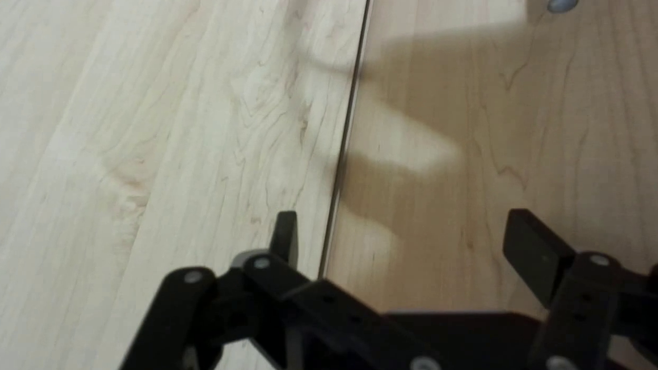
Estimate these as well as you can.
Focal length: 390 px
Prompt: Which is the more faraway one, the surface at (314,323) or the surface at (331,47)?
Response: surface at (331,47)

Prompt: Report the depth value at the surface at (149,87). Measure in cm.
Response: 34.5

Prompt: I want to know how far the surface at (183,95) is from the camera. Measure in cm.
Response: 34.5

